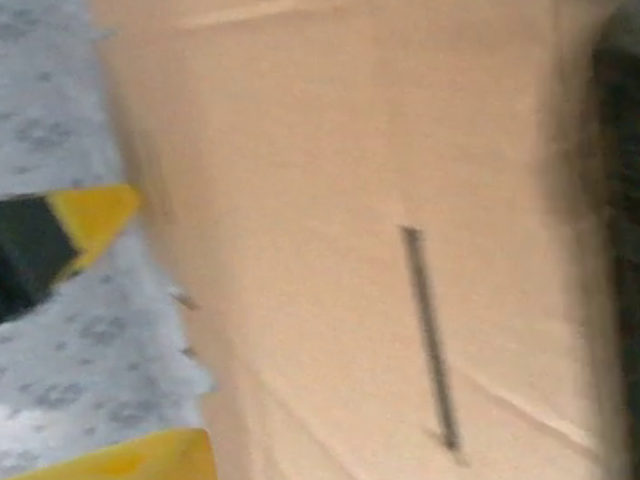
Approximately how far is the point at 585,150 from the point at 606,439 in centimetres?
4.5

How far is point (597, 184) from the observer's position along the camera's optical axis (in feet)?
0.313

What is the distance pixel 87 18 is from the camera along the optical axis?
18.27 inches

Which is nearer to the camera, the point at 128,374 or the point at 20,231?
the point at 20,231

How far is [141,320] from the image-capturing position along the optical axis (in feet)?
2.513

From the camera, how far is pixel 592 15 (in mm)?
88

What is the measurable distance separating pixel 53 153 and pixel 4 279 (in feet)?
1.294

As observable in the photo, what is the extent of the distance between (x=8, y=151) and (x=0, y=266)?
390mm

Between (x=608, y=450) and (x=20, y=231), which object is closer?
(x=608, y=450)

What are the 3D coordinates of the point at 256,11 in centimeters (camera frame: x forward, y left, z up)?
(18.4, 1.6, 6.0)

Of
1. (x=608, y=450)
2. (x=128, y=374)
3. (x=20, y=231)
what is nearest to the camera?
(x=608, y=450)

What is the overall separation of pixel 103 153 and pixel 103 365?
1.131 feet

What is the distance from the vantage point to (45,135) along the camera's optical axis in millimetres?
767

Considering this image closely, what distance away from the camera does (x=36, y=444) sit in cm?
85.4

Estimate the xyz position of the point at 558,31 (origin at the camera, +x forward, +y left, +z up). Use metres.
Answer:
(0.088, -0.031, 0.027)

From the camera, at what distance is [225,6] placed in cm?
20.6

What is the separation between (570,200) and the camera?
0.094 m

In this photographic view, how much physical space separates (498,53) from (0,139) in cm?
74.1

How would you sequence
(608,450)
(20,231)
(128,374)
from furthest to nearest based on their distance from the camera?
(128,374) > (20,231) > (608,450)

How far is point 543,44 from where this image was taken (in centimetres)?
8.9

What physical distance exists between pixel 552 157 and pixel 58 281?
0.368m

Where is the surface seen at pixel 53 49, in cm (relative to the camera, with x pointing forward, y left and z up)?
(74.4, 26.9, 19.5)
